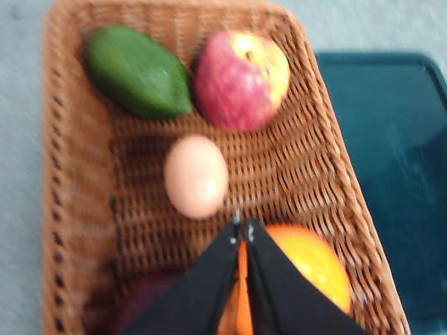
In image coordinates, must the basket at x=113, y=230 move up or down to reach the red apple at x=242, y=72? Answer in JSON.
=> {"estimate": "up"}
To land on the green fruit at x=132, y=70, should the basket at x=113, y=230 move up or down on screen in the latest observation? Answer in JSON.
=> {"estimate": "up"}
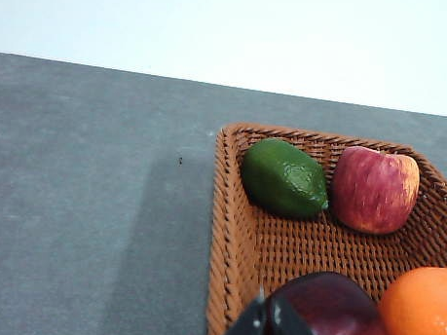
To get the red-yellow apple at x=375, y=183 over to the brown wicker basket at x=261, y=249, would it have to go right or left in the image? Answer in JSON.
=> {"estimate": "left"}
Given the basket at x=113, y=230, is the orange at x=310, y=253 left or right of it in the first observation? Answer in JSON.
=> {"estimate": "right"}
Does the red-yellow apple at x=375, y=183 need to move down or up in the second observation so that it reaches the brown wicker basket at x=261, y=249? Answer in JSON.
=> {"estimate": "down"}
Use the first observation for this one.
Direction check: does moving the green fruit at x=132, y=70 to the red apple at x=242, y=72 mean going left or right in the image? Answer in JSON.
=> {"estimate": "right"}
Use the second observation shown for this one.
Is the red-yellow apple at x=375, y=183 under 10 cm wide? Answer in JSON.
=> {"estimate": true}
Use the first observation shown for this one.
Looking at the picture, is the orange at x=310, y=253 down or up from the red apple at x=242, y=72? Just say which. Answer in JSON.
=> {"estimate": "down"}
